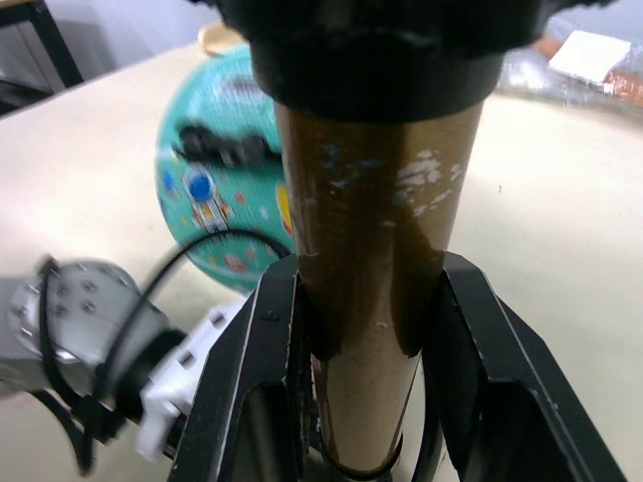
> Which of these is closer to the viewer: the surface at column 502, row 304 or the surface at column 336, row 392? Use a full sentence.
From the camera's viewpoint, the closer of the surface at column 502, row 304 and the surface at column 336, row 392 is the surface at column 502, row 304.
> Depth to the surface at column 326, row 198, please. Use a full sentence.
Along the camera's viewing axis, the surface at column 326, row 198 is 0.055 meters out.
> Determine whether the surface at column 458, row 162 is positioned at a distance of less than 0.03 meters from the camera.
No.
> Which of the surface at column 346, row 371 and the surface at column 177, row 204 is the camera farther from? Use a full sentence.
In terms of distance to the camera, between the surface at column 346, row 371 and the surface at column 177, row 204 the larger belongs to the surface at column 177, row 204.
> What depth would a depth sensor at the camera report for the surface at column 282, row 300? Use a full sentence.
The depth of the surface at column 282, row 300 is 0.068 meters.
